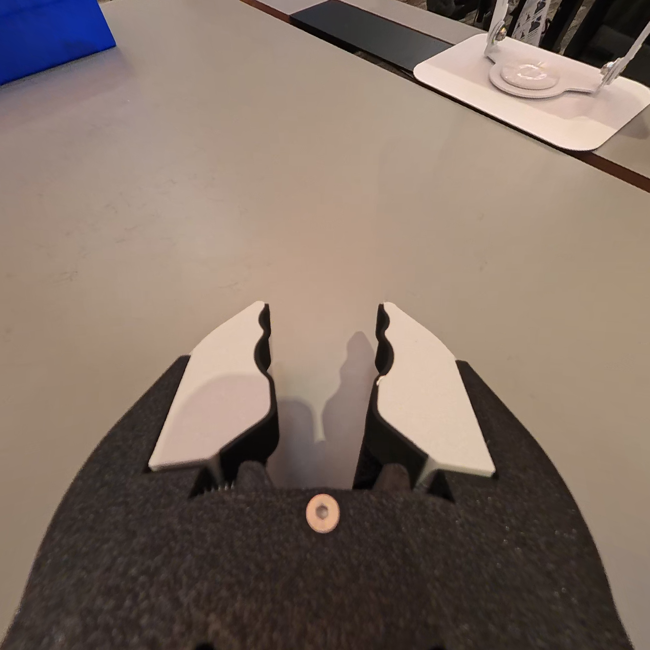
(1) camera to the spot at pixel (x=27, y=500) distance pls
[cm]
Solution: approximately 14.9 centimetres
(2) Camera distance of the spot at pixel (x=242, y=148) in cm?
Solution: approximately 28.3 centimetres
(3) How far back from the lens is the spot at pixel (x=563, y=283) in cm?
Solution: approximately 20.1 centimetres
